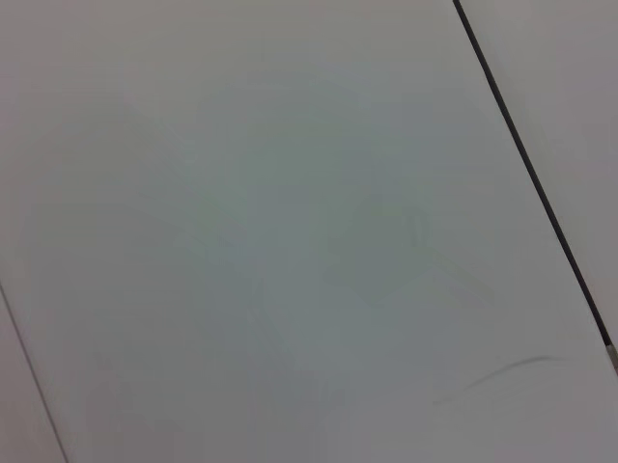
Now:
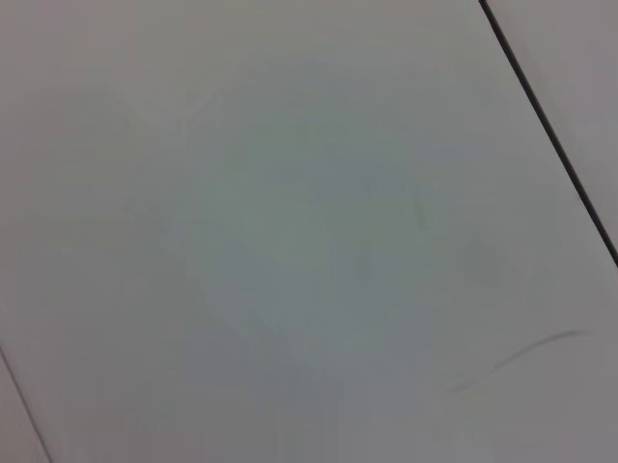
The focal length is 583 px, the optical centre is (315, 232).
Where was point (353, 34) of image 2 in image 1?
[361, 74]
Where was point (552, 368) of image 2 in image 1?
[523, 389]
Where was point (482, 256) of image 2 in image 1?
[466, 283]
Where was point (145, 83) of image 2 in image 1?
[169, 105]
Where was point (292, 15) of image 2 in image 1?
[306, 54]
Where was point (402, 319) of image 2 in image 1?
[390, 336]
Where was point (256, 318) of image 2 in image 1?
[258, 326]
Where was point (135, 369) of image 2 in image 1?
[144, 366]
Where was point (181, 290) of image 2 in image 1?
[190, 296]
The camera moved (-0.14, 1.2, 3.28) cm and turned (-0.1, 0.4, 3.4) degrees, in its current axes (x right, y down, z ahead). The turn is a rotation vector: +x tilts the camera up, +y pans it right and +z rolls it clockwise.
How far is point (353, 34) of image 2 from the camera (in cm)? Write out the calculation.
In image 1: (361, 74)
Lens distortion: small
Corrected for the turn = (361, 74) rotated by (0.1, -0.4, -3.4) degrees = (347, 71)
Shift in y = 71 - 34 = 37 px
Pixels from centre = 71 - 232 = -161 px
Depth = (focal length · move down - pixels from centre · move ahead) / shift = (583 · 1.2 - (-161) · 3.28) / 37 = (699.6 - (-528.08)) / 37 = 1227.68 / 37 = 33.2 cm
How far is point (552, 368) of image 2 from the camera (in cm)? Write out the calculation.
In image 1: (523, 389)
Lens distortion: small
Corrected for the turn = (523, 389) rotated by (0.1, -0.4, -3.4) degrees = (527, 375)
Shift in x = 527 - 552 = -25 px
Pixels from centre = 527 - 315 = 212 px
Depth = (focal length · move right - pixels from centre · move ahead) / shift = (583 · (-0.14) - 212 · 3.28) / (-25) = (-81.62 - 695.36) / (-25) = -776.98 / (-25) = 31.1 cm
